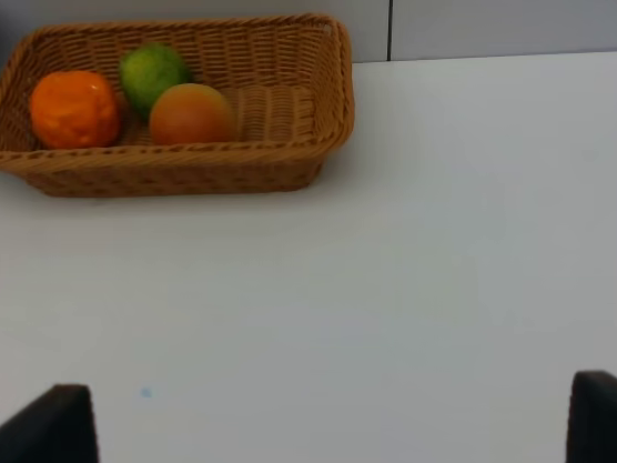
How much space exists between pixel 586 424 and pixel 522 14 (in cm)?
59.9

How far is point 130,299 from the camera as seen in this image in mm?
483

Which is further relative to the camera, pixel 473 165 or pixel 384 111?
pixel 384 111

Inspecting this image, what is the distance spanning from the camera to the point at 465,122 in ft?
1.977

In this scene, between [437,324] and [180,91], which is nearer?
[437,324]

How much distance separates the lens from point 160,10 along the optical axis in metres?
0.644

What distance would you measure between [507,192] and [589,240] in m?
0.072

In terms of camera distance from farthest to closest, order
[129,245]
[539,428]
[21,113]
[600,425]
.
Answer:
1. [21,113]
2. [129,245]
3. [539,428]
4. [600,425]

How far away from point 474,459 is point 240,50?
420mm

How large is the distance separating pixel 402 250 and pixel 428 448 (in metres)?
0.155

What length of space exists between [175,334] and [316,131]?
21.8cm

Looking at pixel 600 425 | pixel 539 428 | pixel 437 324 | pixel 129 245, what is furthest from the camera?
pixel 129 245

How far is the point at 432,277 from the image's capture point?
19.05 inches

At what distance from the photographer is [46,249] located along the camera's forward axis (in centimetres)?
52.1

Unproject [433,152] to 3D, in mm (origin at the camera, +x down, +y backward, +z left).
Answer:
(-67, -577, -106)

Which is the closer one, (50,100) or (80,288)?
(80,288)

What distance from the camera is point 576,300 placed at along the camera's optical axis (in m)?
0.463

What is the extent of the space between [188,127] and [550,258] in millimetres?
286

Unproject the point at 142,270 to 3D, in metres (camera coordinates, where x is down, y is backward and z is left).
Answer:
(0.029, -0.501, 0.123)

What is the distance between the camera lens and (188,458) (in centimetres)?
39.9

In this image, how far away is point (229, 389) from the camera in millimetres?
429

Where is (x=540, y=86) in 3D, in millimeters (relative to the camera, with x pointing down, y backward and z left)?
(-135, -633, -216)

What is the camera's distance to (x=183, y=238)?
1.711ft
